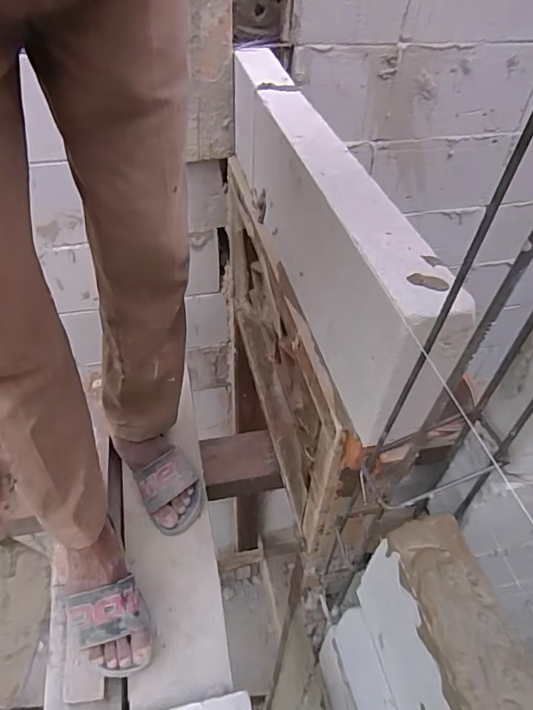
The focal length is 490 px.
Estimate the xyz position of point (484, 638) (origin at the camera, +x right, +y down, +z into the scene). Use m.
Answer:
(0.193, 0.252, 0.431)

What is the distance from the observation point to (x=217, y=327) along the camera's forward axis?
149.2 centimetres

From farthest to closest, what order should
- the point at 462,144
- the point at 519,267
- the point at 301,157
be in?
1. the point at 462,144
2. the point at 301,157
3. the point at 519,267

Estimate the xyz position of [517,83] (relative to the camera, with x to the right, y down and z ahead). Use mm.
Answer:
(581, -630, 1127)

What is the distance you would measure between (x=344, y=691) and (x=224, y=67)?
1147 mm

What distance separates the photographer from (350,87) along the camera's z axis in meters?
1.070

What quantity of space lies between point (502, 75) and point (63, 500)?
125.7 cm

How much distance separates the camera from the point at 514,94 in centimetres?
114.5

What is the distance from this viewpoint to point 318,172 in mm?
610

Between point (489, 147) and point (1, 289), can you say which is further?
point (489, 147)

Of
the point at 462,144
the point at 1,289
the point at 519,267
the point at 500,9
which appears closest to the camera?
the point at 519,267

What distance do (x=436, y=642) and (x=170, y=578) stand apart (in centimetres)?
54.1

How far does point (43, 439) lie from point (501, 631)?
56.2 cm

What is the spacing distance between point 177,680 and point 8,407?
49.8 centimetres

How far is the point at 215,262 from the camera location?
1.326m

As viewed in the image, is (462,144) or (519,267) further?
(462,144)

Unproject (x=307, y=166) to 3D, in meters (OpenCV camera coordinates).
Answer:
(0.053, -0.241, 0.622)

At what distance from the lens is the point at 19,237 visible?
1.749 ft

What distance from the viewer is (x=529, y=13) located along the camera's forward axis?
3.369 feet

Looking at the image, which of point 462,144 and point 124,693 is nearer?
point 124,693

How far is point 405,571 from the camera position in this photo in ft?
1.585

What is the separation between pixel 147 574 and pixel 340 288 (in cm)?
63.5

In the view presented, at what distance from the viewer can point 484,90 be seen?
1127mm
